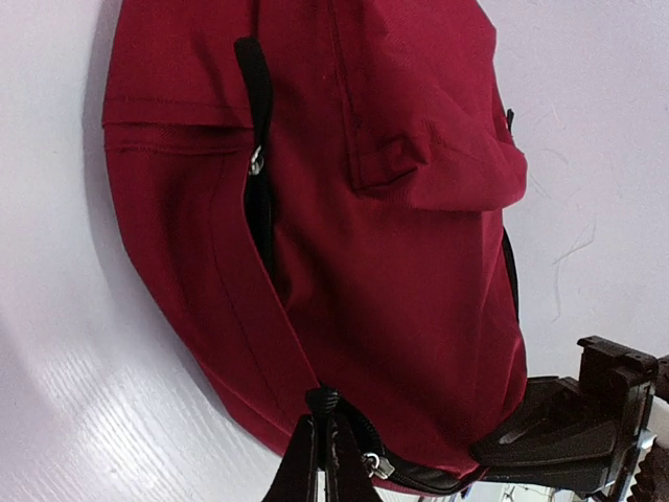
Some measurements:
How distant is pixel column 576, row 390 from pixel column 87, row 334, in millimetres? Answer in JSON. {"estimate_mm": 259}
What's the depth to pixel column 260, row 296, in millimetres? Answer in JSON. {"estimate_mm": 131}
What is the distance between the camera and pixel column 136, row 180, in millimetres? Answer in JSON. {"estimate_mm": 125}
